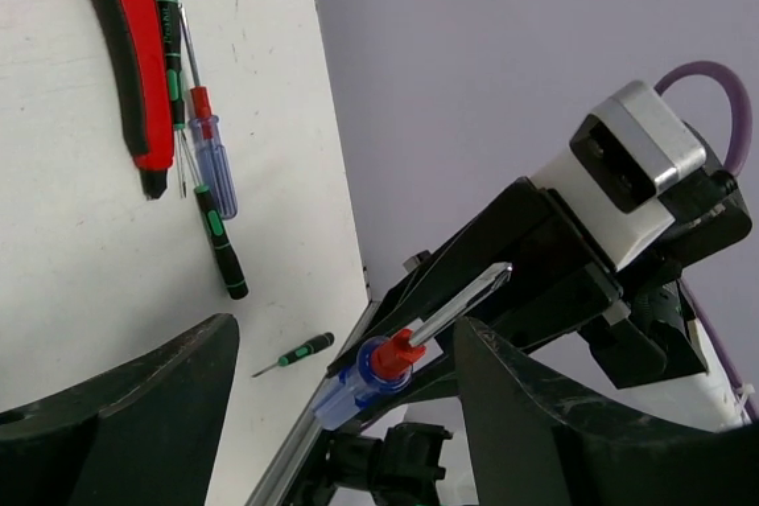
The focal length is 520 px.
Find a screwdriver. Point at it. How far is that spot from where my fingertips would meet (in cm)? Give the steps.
Where the fingertips would meet: at (343, 329), depth: about 14.9 cm
Screwdriver: at (211, 159), depth: about 40.0 cm
Ahead = object depth - fingertip depth = 40.0 - 14.9 = 25.1 cm
Right of the fingertips: about -11.1 cm
Down from the fingertips: about -10.3 cm
Straight-line distance = sqrt(ahead^2 + right^2 + down^2) = sqrt(25.1^2 + (-11.1)^2 + (-10.3)^2) = 29.3 cm
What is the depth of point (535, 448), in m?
0.079
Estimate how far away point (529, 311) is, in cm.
23.3
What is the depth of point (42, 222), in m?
0.282
